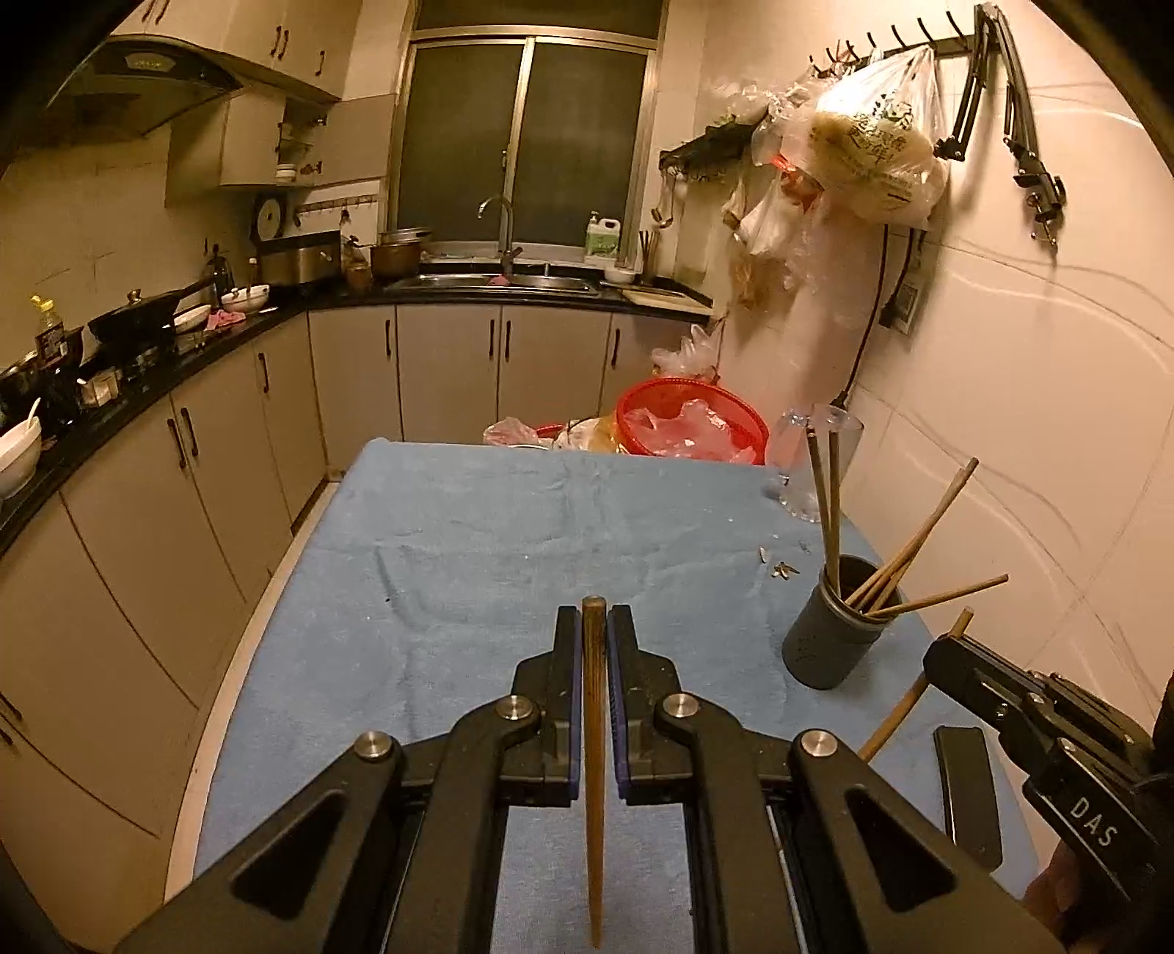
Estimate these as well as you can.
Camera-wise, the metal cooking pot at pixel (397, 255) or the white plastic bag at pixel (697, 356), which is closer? white plastic bag
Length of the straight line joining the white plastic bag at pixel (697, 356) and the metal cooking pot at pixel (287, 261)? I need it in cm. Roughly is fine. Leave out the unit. 140
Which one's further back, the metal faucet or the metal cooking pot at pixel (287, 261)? metal faucet
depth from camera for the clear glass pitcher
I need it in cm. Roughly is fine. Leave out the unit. 56
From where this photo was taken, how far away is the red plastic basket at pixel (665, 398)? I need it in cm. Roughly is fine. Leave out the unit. 101
